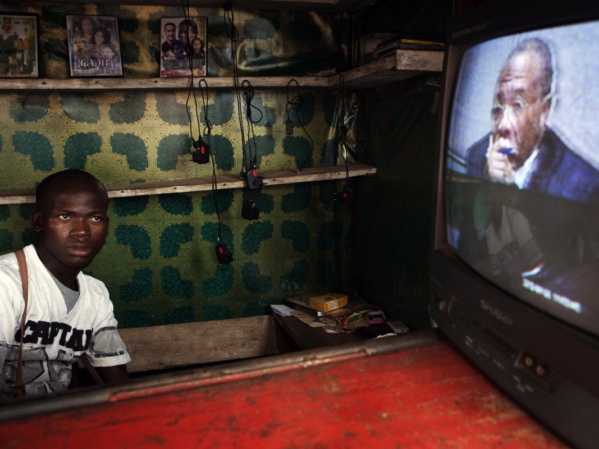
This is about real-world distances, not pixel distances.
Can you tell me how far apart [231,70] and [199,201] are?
0.91 metres

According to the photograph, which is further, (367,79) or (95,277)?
(95,277)

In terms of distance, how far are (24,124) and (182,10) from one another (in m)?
1.23

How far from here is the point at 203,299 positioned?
3.57m

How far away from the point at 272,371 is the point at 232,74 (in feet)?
8.74

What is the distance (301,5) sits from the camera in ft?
10.5

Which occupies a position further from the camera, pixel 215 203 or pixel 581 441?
pixel 215 203

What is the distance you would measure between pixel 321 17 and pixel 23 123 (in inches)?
81.5

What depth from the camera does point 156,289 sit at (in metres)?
3.46

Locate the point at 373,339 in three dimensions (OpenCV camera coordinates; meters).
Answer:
(0.17, 0.26, 1.10)

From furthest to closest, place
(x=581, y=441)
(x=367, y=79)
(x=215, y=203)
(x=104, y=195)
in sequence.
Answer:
(x=215, y=203) > (x=367, y=79) > (x=104, y=195) > (x=581, y=441)

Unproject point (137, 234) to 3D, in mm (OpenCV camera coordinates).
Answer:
(-1114, 71, 3357)

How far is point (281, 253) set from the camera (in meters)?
3.63

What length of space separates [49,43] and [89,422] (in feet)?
9.32

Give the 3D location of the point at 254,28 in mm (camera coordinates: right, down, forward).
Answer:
(-300, -1308, 3265)

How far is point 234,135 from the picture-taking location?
11.1 feet

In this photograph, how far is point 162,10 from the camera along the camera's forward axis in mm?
3109

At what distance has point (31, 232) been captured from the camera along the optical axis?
3.17 metres

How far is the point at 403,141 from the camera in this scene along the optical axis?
2.87 meters

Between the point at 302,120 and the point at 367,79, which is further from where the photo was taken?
the point at 302,120

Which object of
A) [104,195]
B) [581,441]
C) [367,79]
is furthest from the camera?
[367,79]

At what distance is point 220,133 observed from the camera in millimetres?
3348

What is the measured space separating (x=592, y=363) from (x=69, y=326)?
1800 mm
